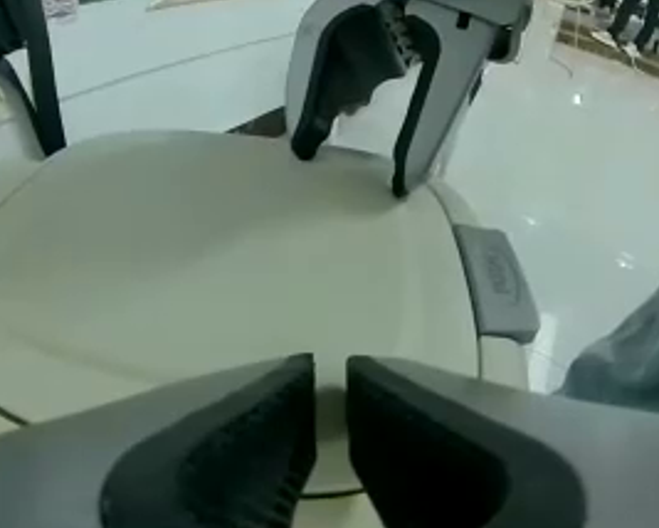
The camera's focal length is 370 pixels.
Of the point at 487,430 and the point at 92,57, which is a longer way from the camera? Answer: The point at 92,57.
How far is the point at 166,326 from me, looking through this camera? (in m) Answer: 0.139 m.
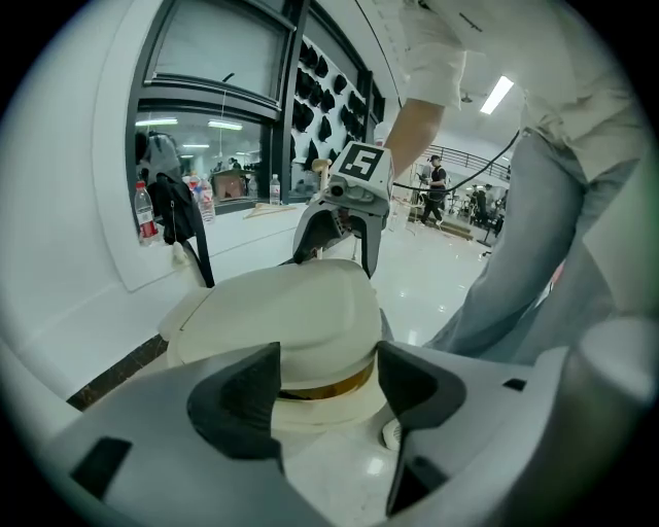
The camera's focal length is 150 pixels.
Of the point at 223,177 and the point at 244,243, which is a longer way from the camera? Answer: The point at 223,177.
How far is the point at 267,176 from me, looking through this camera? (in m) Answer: 1.028 m.
